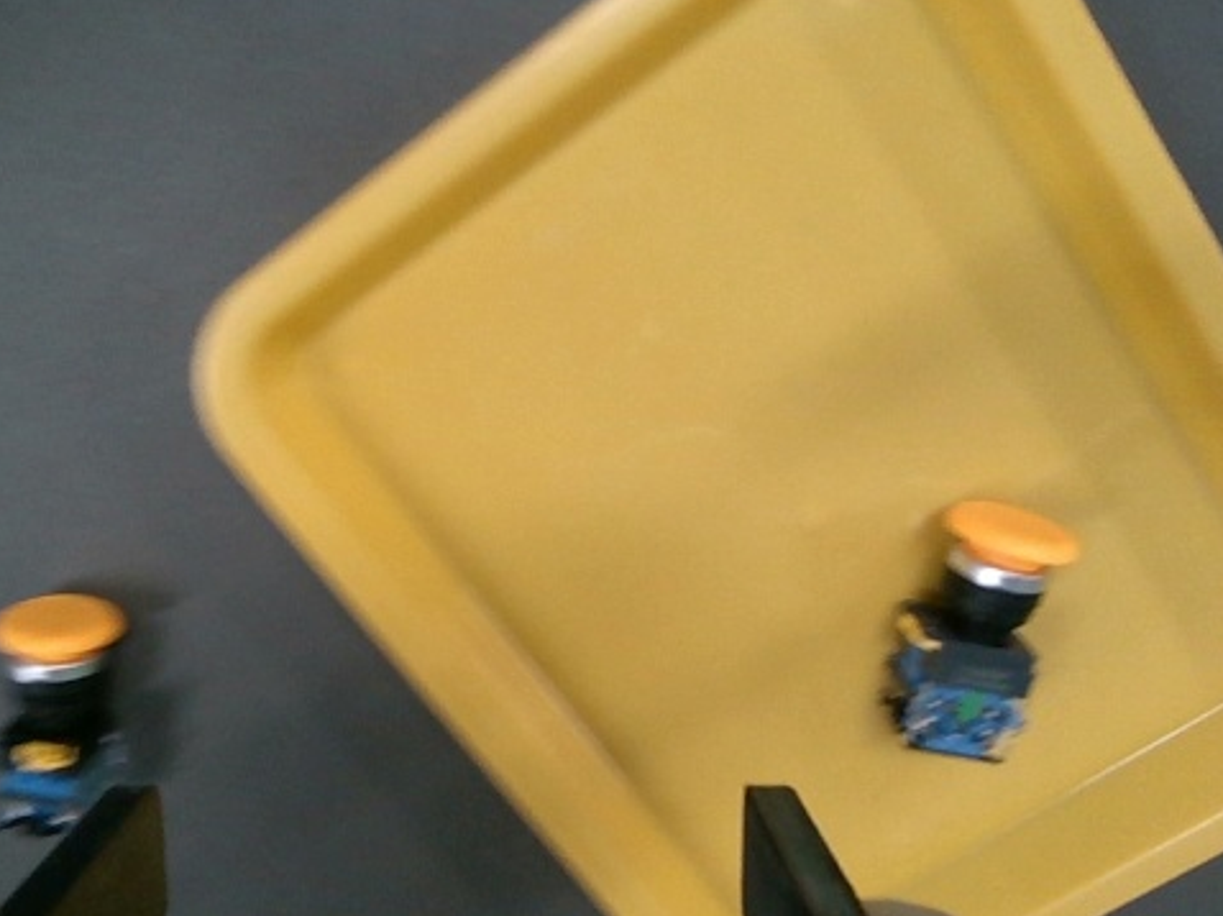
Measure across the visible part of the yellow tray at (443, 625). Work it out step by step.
Actual size ≈ 26.5 cm
Edge pixels: (485, 769), (1196, 208)
Size in pixels = √((1196 - 485)² + (769 - 208)²) = 906 px
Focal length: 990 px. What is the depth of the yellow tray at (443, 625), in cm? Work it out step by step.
Distance from the camera = focal length · actual size / size in pixels = 990 · 26.5 / 906 = 29.0 cm
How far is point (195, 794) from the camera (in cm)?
37.0
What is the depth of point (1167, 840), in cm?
32.3
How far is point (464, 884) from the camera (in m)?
0.374
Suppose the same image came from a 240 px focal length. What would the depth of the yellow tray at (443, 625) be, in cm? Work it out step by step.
Distance from the camera = focal length · actual size / size in pixels = 240 · 26.5 / 906 = 7.0 cm
